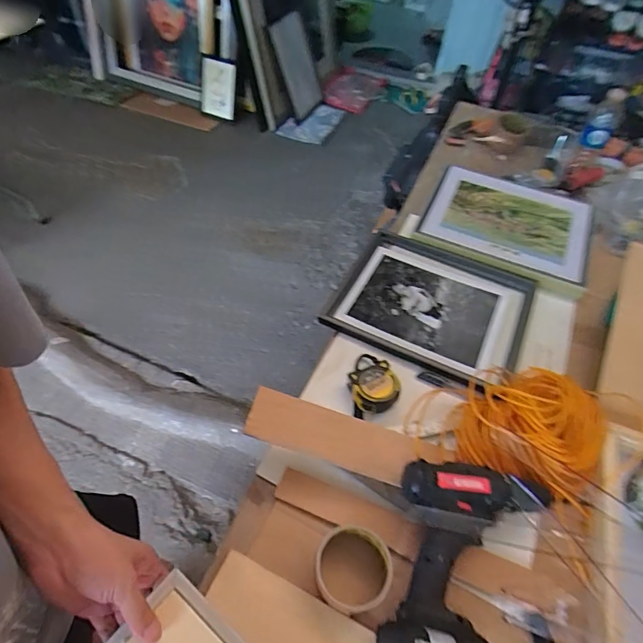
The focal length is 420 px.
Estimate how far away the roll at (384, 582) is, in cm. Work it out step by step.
Edges: (352, 526), (352, 616)
Real size ≈ 10.2 cm
Size in pixels = 616 − 526 = 90 px
Depth = focal length × real size / size in pixels = 420 × 10.2 / 90 = 47.6 cm
